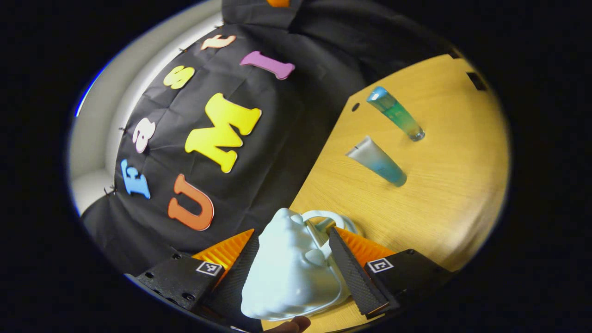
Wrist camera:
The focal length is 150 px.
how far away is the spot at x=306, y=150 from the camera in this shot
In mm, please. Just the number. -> 679
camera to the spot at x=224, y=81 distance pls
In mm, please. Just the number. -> 566
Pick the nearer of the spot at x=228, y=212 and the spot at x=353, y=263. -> spot at x=353, y=263
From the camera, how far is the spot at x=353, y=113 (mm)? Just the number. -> 587
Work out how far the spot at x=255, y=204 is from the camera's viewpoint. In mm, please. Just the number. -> 659
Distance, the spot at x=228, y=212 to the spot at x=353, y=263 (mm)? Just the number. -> 695
